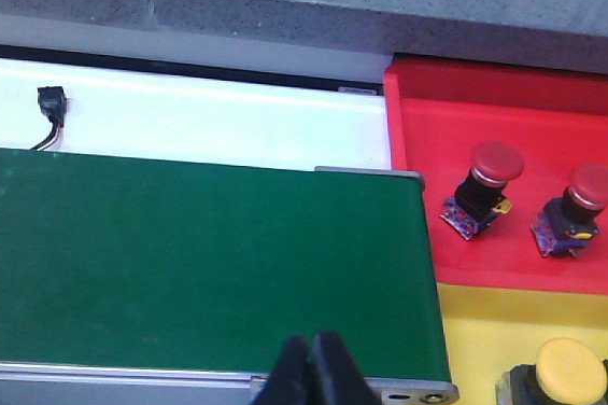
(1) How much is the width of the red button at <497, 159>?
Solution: 0.036 metres.
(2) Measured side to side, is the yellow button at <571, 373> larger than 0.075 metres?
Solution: No.
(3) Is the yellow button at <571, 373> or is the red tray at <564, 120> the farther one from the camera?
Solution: The red tray.
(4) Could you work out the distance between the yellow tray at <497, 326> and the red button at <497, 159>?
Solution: 0.120 metres.
